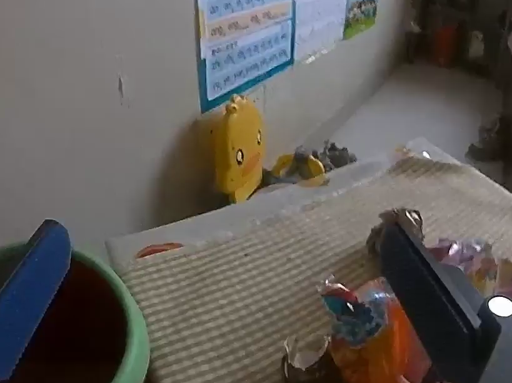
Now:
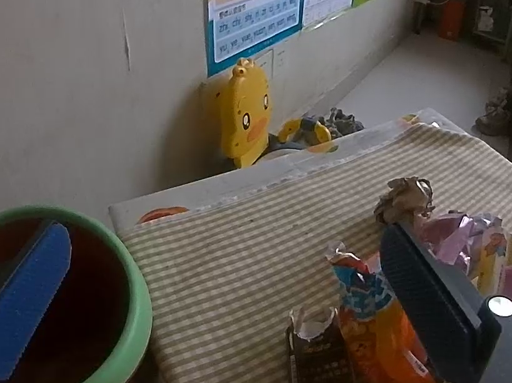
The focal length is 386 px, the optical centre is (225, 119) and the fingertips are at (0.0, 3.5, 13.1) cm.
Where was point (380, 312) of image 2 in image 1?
[371, 339]
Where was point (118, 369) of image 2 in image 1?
out of view
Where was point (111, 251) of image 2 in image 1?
[108, 285]
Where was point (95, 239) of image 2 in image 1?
[92, 273]
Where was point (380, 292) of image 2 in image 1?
[370, 321]
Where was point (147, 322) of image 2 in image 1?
[145, 353]
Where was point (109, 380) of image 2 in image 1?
out of view
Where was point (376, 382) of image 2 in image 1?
out of view
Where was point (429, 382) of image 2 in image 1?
out of view
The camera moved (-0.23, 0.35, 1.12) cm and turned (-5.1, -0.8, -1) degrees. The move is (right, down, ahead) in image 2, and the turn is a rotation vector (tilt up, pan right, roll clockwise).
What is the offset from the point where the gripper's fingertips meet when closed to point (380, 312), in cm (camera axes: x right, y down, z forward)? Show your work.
Match in image 1: (371, 339)
Lens distortion: too large to triangulate
Depth: about 21.0 cm
Right of the camera: about 9.9 cm
Down from the camera: about 12.4 cm
From the fingertips = (right, down, depth) - fingertips = (9.9, 12.4, 21.0) - (0.0, 3.5, 13.1) = (9.9, 8.9, 7.9) cm
If I closed now, would that point be between the fingertips? no
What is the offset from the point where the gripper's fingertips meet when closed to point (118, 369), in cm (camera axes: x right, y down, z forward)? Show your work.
Match in image 1: out of view, so can't triangulate
Depth: about 23.0 cm
Right of the camera: about -7.8 cm
Down from the camera: about 18.3 cm
From the fingertips = (right, down, depth) - fingertips = (-7.8, 18.3, 23.0) - (0.0, 3.5, 13.1) = (-7.8, 14.8, 9.9) cm
If I closed now, would that point be between the fingertips? no
